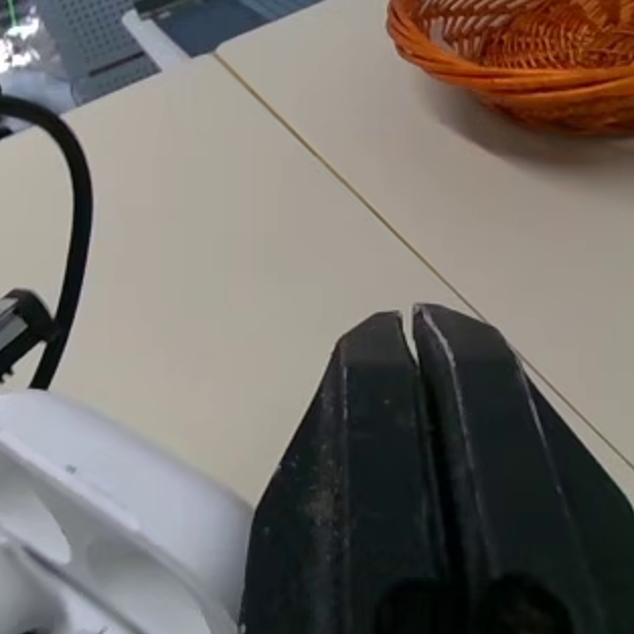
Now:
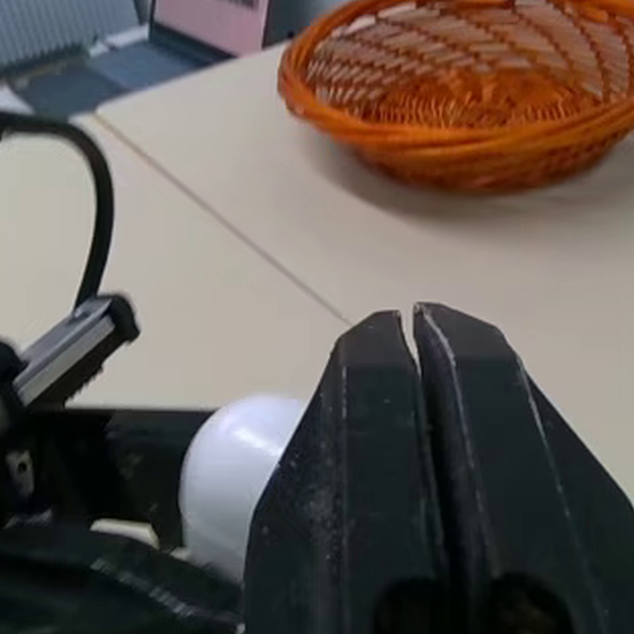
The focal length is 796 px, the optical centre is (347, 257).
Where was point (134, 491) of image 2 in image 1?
moved
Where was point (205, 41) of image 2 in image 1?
out of view
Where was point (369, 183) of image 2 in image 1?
[486, 124]
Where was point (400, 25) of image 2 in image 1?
out of view
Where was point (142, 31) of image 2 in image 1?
out of view
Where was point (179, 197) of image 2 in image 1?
[290, 143]
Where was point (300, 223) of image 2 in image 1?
[410, 171]
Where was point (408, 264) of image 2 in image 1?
[520, 218]
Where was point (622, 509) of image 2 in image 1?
on the gripper
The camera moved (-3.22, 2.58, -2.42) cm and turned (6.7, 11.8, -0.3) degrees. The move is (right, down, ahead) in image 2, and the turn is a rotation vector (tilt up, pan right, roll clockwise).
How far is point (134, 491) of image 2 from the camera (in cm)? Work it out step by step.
Same point in image 1: it moved, so can't triangulate
Estimated depth ~ 14.1 cm
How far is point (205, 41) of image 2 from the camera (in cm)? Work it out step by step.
Same point in image 1: out of view, so can't triangulate
Estimated depth ~ 109.1 cm
